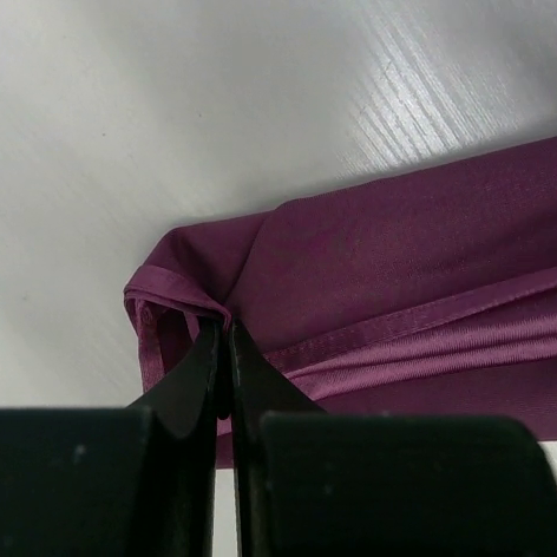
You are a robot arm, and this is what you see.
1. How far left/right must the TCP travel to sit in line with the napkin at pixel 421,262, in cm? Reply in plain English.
It's 6 centimeters to the right.
